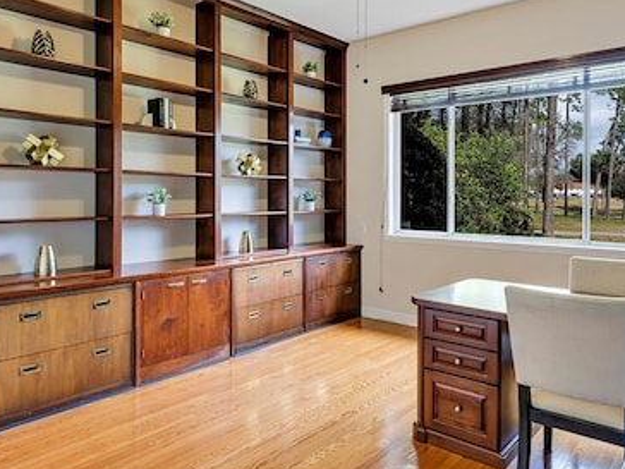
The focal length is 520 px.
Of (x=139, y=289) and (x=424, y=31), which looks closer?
(x=139, y=289)

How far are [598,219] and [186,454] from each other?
136 inches

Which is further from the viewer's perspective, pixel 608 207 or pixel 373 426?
pixel 608 207

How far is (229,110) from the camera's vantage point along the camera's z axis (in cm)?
466

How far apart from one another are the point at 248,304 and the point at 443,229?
6.72ft

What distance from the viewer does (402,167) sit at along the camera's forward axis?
5.34 m

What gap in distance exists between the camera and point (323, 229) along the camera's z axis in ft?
19.0

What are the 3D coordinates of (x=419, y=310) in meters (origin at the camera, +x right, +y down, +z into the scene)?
(0.56, 0.39, 2.75)

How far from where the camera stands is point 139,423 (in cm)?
306

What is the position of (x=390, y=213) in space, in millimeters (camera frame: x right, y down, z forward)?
(798, -222, 5317)

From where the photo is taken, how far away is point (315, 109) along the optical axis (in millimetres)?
5479

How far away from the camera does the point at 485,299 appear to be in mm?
2667

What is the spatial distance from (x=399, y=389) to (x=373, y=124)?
2.81m

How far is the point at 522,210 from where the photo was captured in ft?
14.9

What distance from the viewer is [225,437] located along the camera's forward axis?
2901 millimetres

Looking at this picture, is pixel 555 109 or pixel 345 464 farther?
pixel 555 109

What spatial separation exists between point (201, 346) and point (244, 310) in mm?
488

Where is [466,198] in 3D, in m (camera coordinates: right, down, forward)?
(1.45, -0.35, 4.91)

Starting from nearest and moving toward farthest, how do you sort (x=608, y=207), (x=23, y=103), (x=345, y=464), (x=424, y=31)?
(x=345, y=464), (x=23, y=103), (x=608, y=207), (x=424, y=31)

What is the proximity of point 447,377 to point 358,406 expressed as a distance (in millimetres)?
807

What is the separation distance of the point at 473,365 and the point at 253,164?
2.82 metres

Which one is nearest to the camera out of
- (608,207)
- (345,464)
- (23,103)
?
(345,464)

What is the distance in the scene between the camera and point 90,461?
8.68ft
